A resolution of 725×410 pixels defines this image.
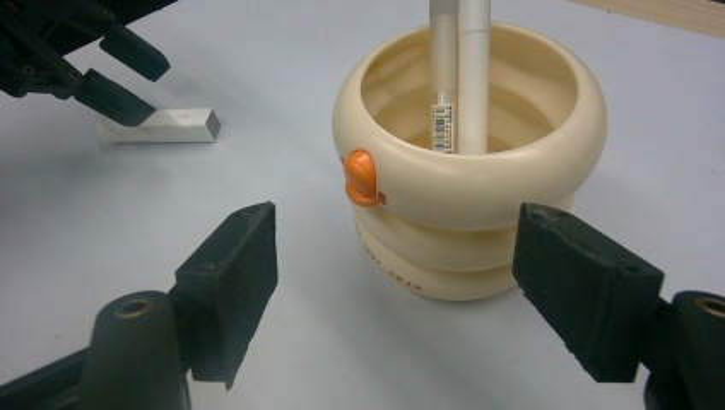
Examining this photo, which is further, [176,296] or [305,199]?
[305,199]

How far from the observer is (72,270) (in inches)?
9.04

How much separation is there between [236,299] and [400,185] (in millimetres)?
67

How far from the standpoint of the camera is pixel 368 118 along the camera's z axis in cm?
13.1

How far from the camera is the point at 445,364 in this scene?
17.2 centimetres

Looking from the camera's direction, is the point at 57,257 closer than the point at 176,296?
No

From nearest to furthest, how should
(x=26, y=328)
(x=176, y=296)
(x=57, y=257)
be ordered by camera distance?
(x=176, y=296) → (x=26, y=328) → (x=57, y=257)

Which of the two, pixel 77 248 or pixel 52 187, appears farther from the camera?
pixel 52 187

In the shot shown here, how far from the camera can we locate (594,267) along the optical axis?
2.68 inches

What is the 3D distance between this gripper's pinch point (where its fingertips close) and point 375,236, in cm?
5.0

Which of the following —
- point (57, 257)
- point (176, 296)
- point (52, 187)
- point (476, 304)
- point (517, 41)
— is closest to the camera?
point (176, 296)

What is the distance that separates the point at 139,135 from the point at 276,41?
0.511ft

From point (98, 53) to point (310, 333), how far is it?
384mm

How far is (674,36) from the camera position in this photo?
0.29 metres

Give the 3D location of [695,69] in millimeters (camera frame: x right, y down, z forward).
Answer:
(238, -97, 263)

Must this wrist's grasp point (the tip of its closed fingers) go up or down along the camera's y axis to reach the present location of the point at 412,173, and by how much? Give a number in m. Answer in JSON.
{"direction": "up", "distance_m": 0.018}

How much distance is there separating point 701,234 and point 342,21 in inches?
12.81

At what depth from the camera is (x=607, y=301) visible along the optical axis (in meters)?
0.07

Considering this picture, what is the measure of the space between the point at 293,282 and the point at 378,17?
27.8 centimetres

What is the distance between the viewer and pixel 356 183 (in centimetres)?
13.0

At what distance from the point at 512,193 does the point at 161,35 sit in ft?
1.36

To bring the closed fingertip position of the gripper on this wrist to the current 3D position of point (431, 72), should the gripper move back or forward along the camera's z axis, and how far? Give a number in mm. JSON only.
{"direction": "forward", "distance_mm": 47}

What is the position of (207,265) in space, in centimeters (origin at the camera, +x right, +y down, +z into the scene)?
(-2.8, 1.1, 6.8)

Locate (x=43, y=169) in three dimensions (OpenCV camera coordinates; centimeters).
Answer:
(-24.8, -2.8, 28.8)

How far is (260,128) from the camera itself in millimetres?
285

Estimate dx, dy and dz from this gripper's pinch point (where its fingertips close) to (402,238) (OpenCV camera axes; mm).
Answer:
(8, 5, 35)

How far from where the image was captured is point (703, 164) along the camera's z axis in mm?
216
